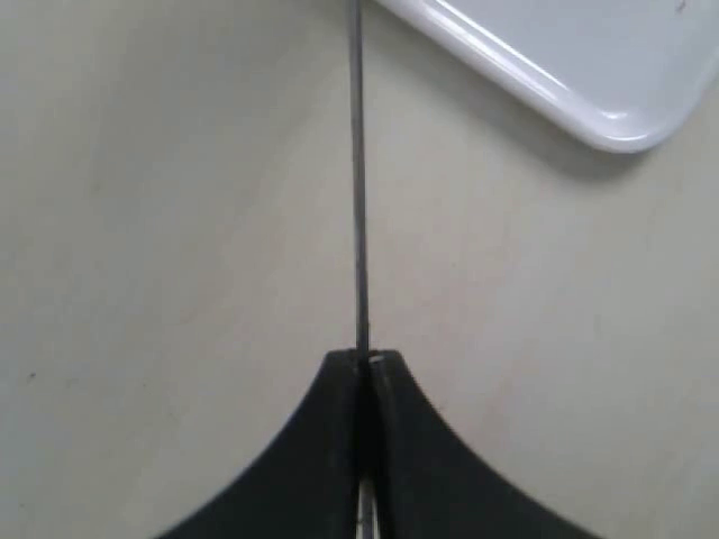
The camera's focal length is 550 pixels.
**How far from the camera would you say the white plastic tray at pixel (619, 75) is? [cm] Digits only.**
24.4

